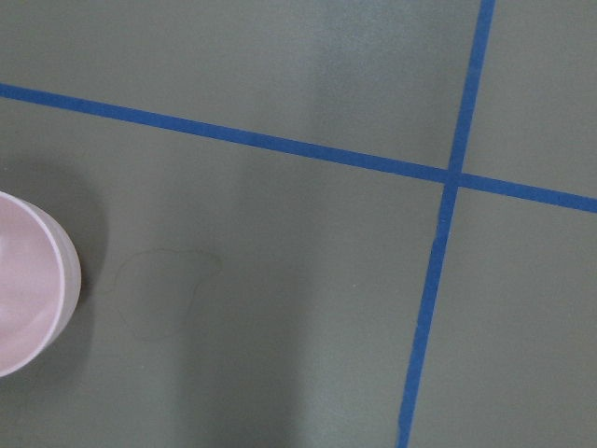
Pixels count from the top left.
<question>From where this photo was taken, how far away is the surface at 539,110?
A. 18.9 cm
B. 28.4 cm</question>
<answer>B</answer>
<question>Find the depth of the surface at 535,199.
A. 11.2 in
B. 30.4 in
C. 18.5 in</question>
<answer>A</answer>
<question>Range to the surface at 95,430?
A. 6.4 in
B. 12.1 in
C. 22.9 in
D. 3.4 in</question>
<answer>B</answer>
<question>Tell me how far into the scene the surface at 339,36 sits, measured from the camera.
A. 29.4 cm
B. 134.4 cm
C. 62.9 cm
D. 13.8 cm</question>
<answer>A</answer>
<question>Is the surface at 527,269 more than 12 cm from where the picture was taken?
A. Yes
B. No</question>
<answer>A</answer>
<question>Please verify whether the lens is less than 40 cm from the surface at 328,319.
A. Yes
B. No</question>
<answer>A</answer>
